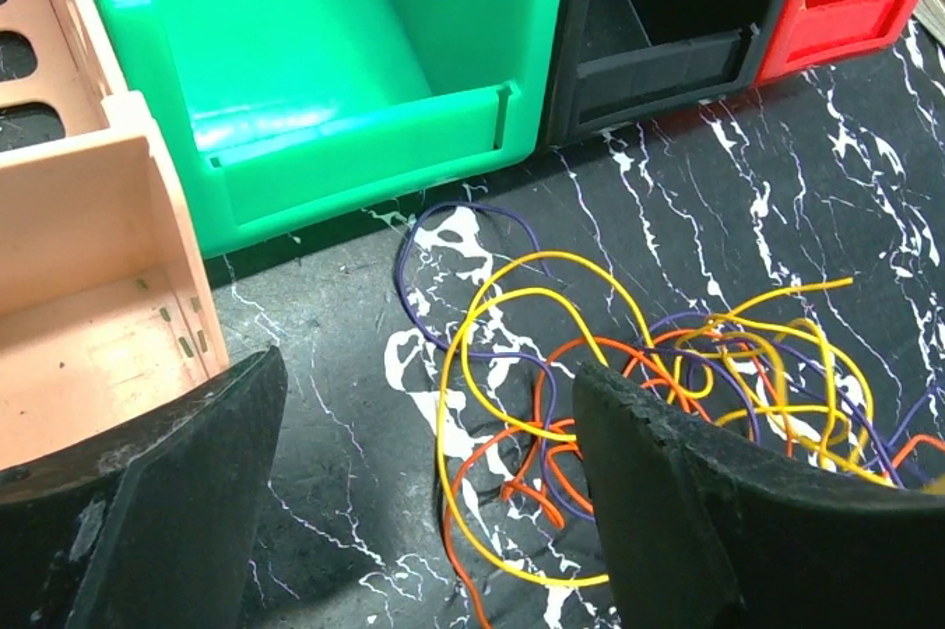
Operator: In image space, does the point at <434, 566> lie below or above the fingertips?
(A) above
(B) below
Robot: B
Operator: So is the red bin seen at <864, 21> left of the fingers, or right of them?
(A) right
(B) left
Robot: A
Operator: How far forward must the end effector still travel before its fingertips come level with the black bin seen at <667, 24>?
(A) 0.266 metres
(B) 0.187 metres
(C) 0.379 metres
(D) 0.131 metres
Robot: B
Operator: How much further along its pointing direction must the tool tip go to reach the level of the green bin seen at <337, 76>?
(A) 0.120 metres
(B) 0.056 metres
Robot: A
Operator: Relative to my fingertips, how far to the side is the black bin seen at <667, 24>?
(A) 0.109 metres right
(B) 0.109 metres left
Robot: A
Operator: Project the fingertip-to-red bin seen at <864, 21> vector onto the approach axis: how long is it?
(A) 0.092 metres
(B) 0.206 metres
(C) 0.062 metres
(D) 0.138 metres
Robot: B
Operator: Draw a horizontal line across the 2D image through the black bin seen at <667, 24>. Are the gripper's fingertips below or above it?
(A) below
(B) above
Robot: A
